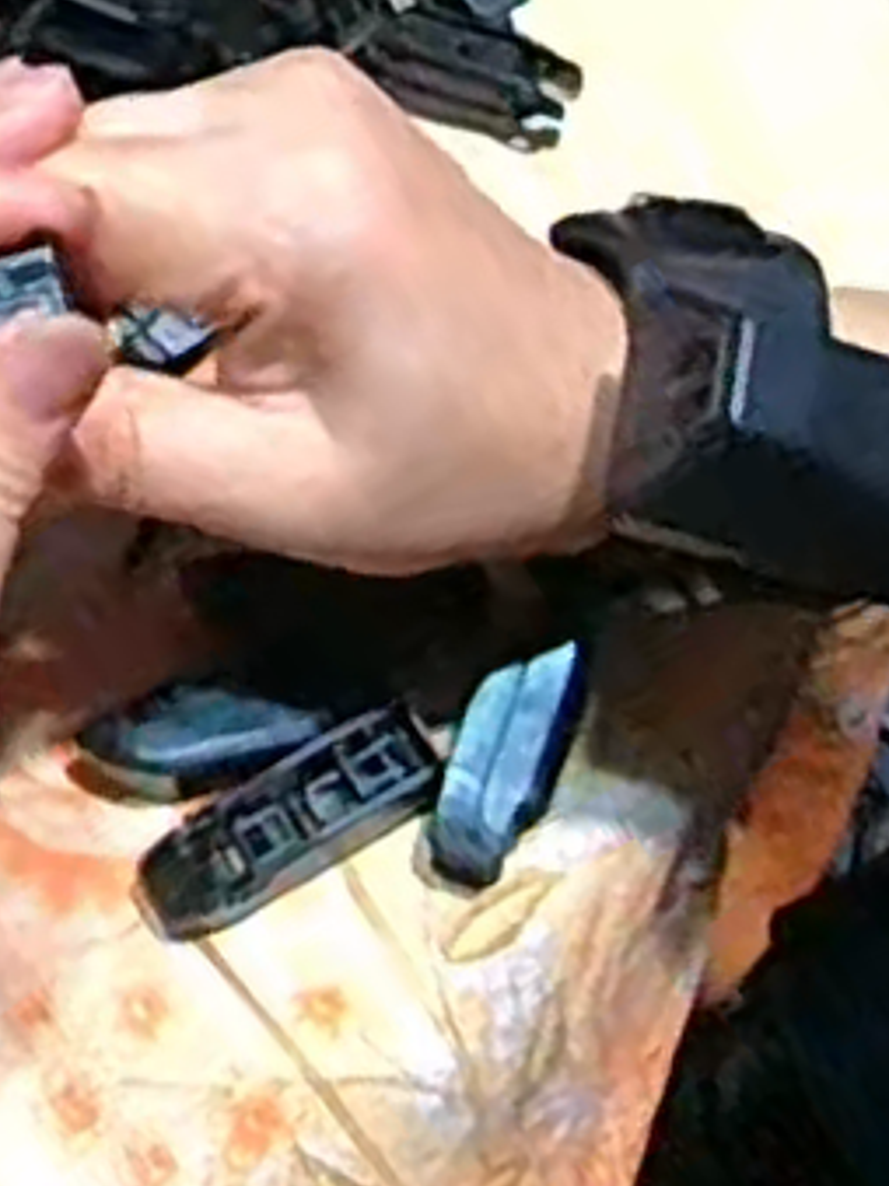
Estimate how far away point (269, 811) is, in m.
0.354
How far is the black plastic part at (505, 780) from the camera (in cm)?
35.5
